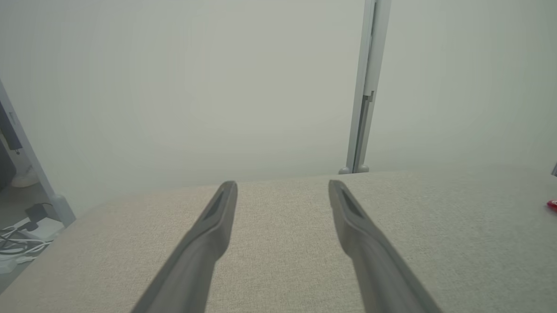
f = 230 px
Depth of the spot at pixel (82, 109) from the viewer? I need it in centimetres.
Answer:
64.2
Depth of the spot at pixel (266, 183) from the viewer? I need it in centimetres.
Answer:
49.1
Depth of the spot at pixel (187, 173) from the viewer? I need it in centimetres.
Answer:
75.4
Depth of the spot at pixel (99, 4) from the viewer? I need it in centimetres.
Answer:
55.9
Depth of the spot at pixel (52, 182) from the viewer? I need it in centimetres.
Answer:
70.7
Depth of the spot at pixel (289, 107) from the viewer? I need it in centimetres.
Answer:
71.7
